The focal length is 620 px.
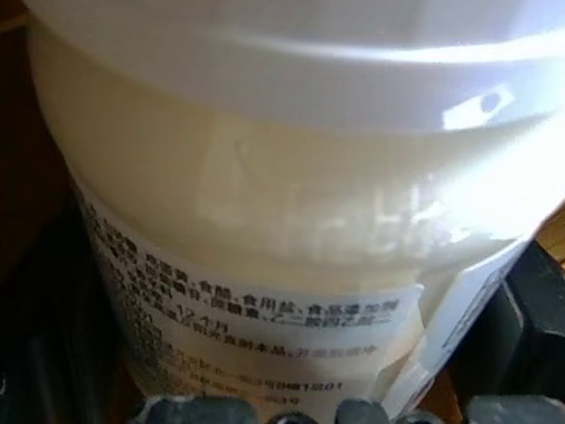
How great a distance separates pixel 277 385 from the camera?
72mm

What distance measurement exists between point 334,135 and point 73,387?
0.047 meters

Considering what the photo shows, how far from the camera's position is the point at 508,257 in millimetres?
64

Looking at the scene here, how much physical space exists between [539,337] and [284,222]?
0.124 feet

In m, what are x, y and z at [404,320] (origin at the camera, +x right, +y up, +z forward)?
(0.012, -0.011, 0.065)

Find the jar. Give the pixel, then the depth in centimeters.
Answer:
[328,128], 5.3 centimeters

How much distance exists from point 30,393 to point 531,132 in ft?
0.198

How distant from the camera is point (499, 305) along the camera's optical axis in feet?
0.254

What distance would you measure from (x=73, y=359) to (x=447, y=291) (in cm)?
4.4

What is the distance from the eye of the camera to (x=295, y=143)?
53 millimetres

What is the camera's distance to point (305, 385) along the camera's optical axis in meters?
0.072

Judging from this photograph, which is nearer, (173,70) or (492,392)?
(173,70)

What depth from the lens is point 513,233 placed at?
0.061 m

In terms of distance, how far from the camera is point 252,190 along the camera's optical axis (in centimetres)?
5.5

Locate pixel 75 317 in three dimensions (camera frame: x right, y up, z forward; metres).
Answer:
(-0.025, -0.013, 0.072)

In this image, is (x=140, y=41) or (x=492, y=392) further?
(x=492, y=392)

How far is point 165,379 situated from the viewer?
78 millimetres
